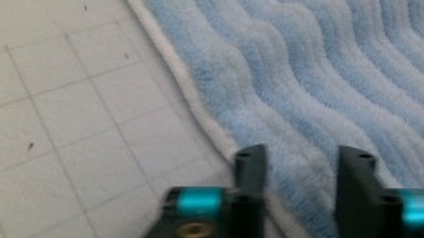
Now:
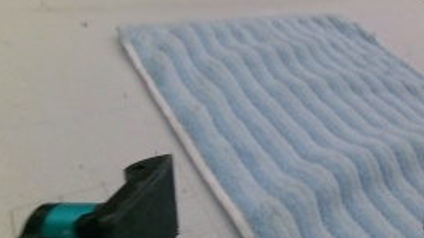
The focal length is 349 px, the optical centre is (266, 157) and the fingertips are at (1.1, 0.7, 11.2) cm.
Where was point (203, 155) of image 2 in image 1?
out of view
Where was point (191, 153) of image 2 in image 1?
out of view
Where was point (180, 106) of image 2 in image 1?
out of view
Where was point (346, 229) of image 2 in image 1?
[332, 90]
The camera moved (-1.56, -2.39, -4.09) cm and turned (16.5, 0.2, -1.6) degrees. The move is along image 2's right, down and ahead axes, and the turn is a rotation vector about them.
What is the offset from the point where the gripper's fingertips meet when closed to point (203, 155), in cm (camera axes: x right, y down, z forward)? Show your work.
In image 1: out of view, so can't triangulate
Depth ≈ 20.5 cm
Right of the camera = (x − centre x) × depth ÷ focal length = (203 − 266) × 20.5 ÷ 349 = -3.7 cm
Down from the camera = (y − centre y) × depth ÷ focal length = (155 − 157) × 20.5 ÷ 349 = -0.1 cm
From the fingertips = (right, down, depth) − fingertips = (-3.7, -0.1, 20.5) − (1.1, 0.7, 11.2) = (-4.8, -0.8, 9.3) cm
Between the fingers? no
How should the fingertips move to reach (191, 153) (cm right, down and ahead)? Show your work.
In image 1: out of view, so can't triangulate
Depth ≈ 20.4 cm
Right of the camera = (x − centre x) × depth ÷ focal length = (191 − 266) × 20.4 ÷ 349 = -4.4 cm
Down from the camera = (y − centre y) × depth ÷ focal length = (153 − 157) × 20.4 ÷ 349 = -0.2 cm
From the fingertips = (right, down, depth) − fingertips = (-4.4, -0.2, 20.4) − (1.1, 0.7, 11.2) = (-5.5, -0.9, 9.2) cm
Between the fingers? no
